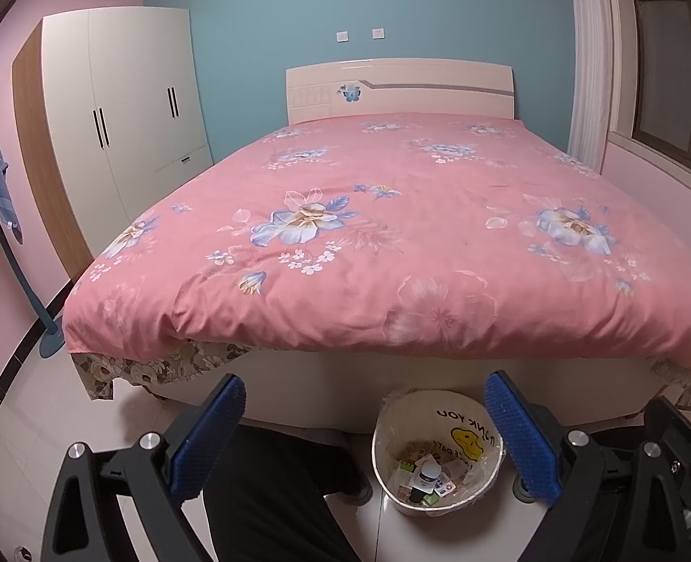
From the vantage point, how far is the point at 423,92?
6.284 ft

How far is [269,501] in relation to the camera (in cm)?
26.0

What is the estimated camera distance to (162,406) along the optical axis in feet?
2.85

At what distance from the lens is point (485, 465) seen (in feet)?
1.48

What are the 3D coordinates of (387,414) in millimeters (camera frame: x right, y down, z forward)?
(74, 243, 511)

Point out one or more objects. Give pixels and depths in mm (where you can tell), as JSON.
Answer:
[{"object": "round waste bin", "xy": [389, 478]}, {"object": "pink floral duvet", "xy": [413, 240], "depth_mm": 513}, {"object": "white wardrobe", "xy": [132, 106]}, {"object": "small white bottle", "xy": [429, 473], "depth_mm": 562}]

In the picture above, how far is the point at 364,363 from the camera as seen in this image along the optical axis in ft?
1.75

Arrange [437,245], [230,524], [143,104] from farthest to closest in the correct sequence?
[143,104] > [437,245] > [230,524]

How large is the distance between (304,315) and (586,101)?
7.819 feet

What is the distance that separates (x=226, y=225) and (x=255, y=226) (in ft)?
0.28

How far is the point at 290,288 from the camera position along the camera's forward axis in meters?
0.43

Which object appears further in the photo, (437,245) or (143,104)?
(143,104)

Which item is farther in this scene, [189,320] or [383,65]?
[383,65]

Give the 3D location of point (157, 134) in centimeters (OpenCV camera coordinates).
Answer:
(-145.6, -112.1, 178.6)

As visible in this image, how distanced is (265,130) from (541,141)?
2133 millimetres

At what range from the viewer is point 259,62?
6.434ft

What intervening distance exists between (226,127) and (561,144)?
9.576 feet

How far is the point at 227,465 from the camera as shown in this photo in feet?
0.94
